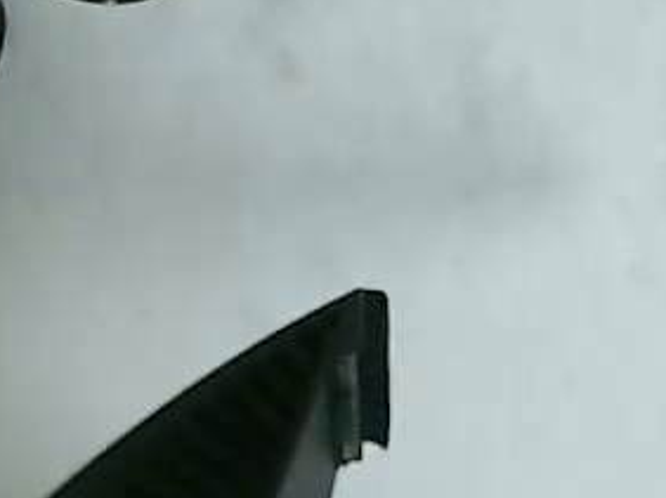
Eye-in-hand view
Depth reading at the surface at (x=102, y=253) (metres)? Leave out the unit.
0.184
Depth of the surface at (x=53, y=31) from the viewer (metres)? Leave out the unit.
0.159
Checking: how far is the surface at (x=67, y=24) from my camera right now (metres)? Leave out the unit.
0.158
From where this photo was taken, how far away is the surface at (x=154, y=199) (metres)? Leave out the unit.
0.175
depth from camera for the surface at (x=230, y=60)
(in metres) Leave out the unit.
0.157
Guess how far the surface at (x=355, y=218) is from the lens. (in metres) Leave out the unit.
0.171
